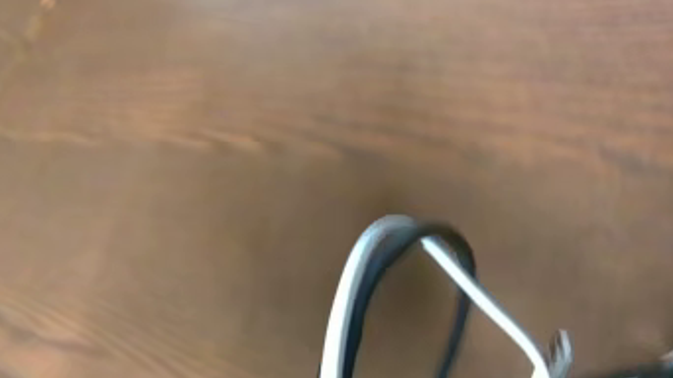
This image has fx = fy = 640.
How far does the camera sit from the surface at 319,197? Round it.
0.44 metres.

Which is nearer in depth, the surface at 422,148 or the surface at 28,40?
The surface at 422,148.

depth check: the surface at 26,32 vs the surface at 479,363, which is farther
The surface at 26,32.

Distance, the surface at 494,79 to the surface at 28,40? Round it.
0.68 metres.

